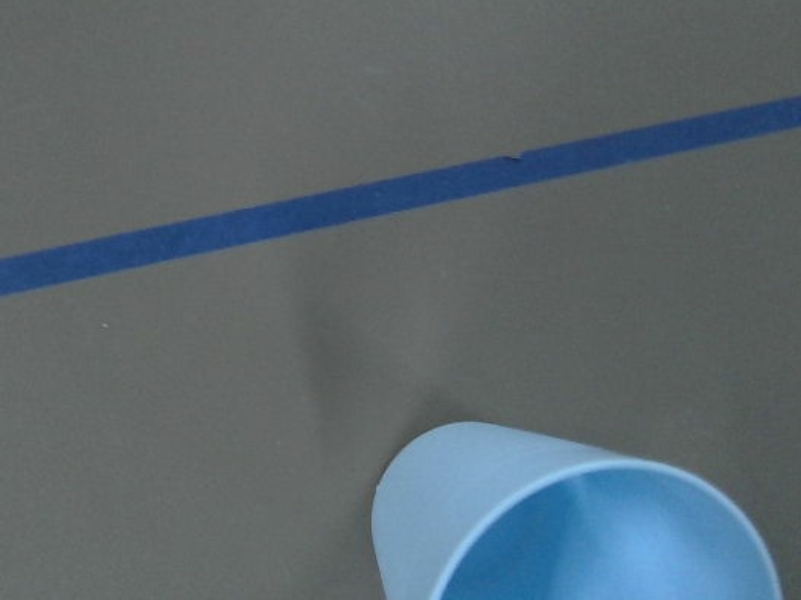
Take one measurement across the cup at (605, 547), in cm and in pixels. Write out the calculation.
Actual size ≈ 8.9 cm
Edges: (375, 547), (765, 547)
Apparent size = 765 − 375 = 390 px
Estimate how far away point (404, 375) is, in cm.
21.3
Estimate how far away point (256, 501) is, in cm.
20.8
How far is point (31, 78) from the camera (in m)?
0.19
